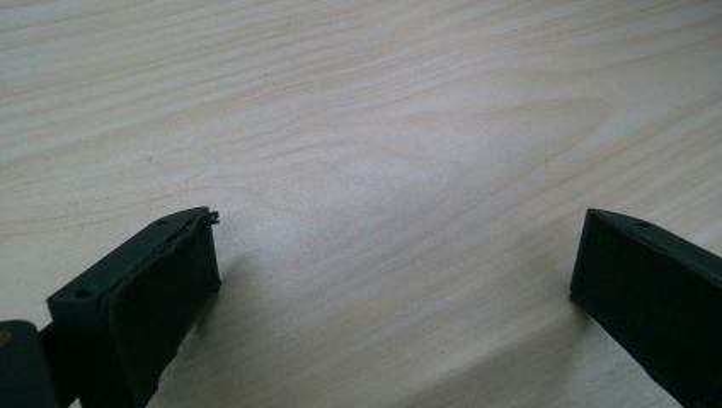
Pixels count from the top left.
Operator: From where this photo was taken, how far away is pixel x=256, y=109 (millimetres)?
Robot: About 124 mm.
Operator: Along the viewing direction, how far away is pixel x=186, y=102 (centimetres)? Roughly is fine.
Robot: About 13 cm.
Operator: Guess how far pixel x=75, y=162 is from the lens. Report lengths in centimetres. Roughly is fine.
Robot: About 12 cm.
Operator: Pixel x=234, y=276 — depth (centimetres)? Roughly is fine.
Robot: About 10 cm.
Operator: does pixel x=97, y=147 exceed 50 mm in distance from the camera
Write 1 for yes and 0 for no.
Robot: 1
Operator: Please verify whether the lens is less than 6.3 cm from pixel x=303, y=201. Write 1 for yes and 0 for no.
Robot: 0
